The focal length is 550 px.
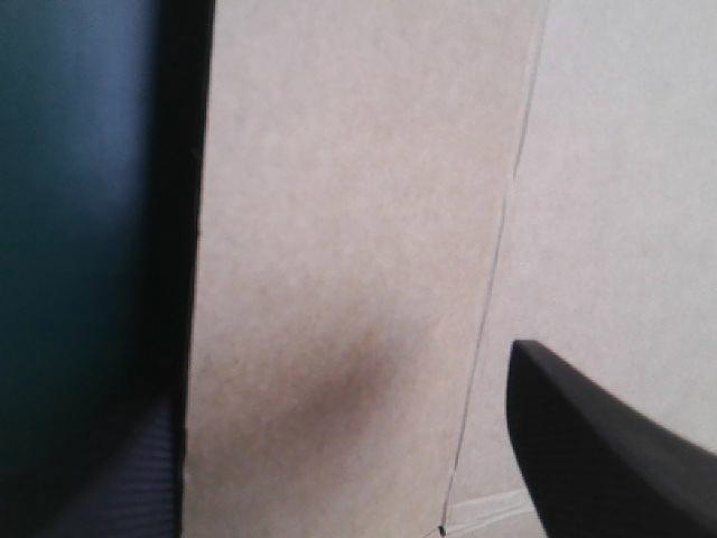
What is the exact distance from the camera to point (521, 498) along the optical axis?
204mm

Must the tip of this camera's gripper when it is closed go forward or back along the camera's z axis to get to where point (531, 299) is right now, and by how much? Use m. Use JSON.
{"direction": "forward", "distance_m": 0.064}

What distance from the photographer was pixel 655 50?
0.185 m

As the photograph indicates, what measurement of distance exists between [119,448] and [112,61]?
6.9cm

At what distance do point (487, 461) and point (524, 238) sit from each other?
0.253ft

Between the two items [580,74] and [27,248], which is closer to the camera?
[27,248]

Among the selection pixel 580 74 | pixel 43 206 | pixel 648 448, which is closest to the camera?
pixel 648 448

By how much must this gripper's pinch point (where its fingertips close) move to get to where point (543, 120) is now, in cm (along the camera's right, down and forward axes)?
(5.5, -6.8, 4.7)

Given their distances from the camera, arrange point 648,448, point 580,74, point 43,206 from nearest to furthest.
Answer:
point 648,448 < point 43,206 < point 580,74

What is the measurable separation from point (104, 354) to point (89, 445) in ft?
0.122

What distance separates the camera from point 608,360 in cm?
21.3

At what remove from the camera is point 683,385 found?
0.243 meters

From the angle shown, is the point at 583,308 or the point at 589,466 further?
the point at 583,308

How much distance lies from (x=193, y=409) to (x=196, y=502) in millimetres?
19

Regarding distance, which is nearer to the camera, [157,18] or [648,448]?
[648,448]

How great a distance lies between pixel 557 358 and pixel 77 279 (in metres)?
0.095

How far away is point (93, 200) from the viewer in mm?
109

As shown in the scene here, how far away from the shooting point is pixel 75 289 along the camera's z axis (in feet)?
0.364

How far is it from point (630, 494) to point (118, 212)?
0.099 meters

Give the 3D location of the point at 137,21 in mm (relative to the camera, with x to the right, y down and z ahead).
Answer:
(-41, -41, 105)

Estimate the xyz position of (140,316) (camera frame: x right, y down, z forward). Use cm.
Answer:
(-4.5, 1.6, 11.8)

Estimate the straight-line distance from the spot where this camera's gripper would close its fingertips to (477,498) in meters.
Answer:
0.099

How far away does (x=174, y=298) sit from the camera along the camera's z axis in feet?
0.395

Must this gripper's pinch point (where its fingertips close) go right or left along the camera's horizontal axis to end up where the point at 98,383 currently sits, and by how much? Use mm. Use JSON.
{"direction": "left", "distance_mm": 55}

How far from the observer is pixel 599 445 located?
0.262 feet

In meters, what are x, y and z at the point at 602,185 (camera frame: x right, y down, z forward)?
(0.084, -0.019, 0.188)

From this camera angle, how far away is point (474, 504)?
7.51 inches
